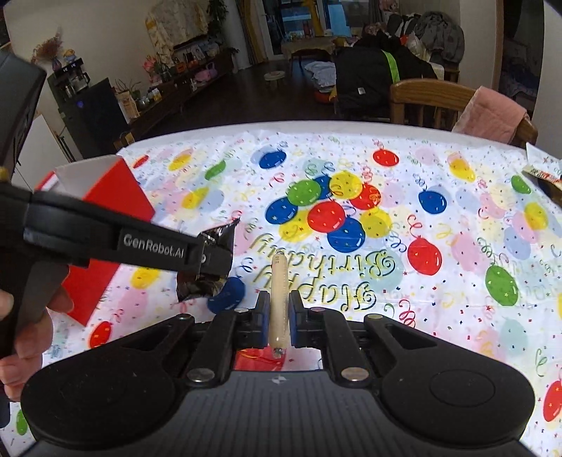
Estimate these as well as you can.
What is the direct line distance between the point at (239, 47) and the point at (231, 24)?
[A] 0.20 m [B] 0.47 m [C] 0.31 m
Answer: [B]
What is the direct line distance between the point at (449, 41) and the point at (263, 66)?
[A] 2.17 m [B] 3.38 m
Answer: [B]
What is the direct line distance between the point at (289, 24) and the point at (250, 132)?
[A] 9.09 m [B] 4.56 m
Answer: [B]
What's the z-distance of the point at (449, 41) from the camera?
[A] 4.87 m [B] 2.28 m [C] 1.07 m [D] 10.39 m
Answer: [C]
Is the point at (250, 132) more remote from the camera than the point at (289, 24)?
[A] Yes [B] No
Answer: [B]
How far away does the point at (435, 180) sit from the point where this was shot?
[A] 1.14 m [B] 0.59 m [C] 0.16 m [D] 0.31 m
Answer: [D]
